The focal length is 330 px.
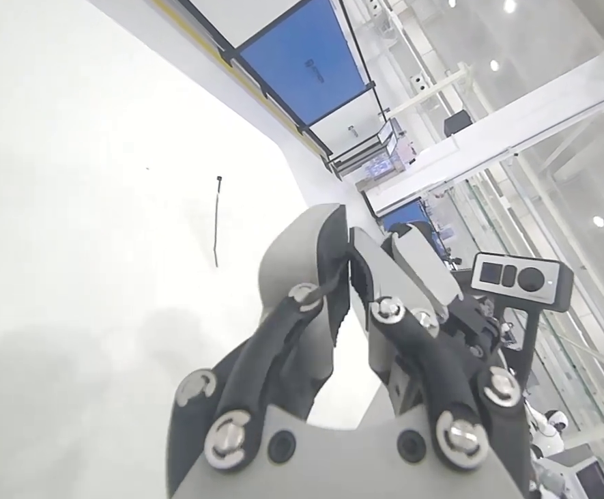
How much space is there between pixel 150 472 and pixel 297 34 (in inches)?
106.30

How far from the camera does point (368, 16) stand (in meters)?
4.554

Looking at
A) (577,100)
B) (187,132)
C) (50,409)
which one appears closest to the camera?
(50,409)

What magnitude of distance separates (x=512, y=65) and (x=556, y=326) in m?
3.864

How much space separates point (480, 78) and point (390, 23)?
1687mm

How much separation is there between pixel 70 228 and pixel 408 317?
25.3 cm

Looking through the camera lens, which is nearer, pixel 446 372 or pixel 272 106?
pixel 446 372

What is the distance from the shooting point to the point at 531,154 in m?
3.862

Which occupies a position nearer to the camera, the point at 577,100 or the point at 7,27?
the point at 7,27

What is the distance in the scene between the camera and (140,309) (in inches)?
10.38

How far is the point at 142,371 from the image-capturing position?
9.59 inches

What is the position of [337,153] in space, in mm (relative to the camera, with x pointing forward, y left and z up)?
(3873, -464, 1225)

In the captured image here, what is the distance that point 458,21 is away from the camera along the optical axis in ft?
13.155

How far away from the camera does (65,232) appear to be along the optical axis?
0.790 feet

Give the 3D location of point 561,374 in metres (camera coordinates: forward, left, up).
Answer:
(4.358, -4.000, -1.938)

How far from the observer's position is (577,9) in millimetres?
2338

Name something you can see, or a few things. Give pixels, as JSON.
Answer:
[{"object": "thin black plastic zip tie", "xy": [217, 218]}]

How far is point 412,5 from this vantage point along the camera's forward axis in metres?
4.492
